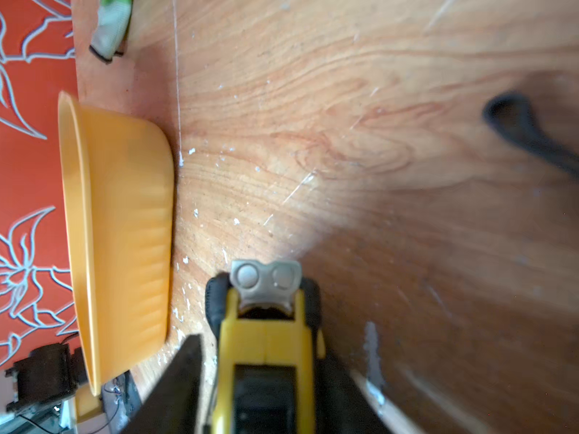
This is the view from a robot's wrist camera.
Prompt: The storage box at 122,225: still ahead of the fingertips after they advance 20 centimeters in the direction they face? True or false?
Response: false

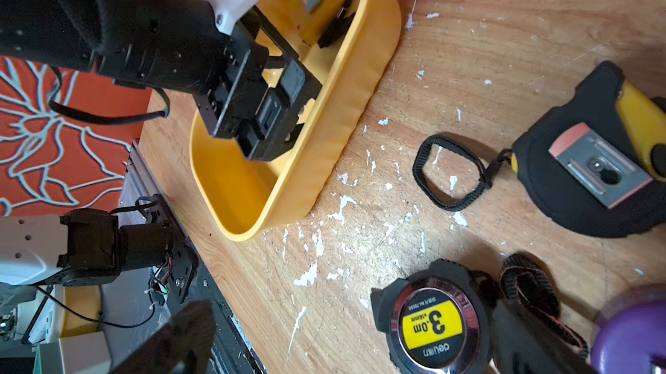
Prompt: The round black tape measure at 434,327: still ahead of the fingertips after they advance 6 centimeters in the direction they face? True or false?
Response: false

